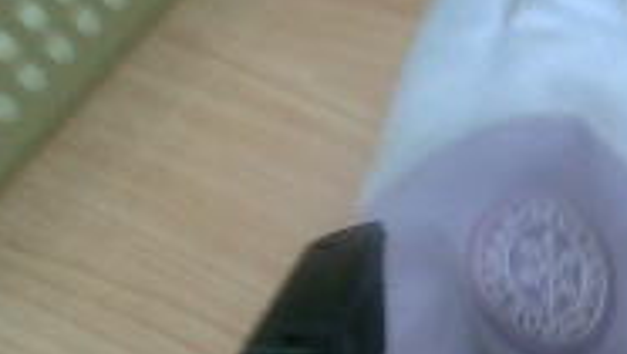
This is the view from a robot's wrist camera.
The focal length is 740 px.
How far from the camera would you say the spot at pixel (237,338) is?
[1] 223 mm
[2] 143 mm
1
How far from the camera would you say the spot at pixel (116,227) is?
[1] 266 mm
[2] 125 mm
1
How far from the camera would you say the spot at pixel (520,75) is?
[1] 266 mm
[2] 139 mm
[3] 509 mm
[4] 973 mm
2
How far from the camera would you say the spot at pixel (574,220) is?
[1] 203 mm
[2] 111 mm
2
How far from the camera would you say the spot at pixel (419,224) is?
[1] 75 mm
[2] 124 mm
2
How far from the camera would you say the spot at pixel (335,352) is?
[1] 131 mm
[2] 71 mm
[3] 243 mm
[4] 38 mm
2
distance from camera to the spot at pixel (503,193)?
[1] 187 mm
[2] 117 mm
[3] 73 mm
2
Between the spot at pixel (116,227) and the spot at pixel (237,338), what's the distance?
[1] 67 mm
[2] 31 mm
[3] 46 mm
1
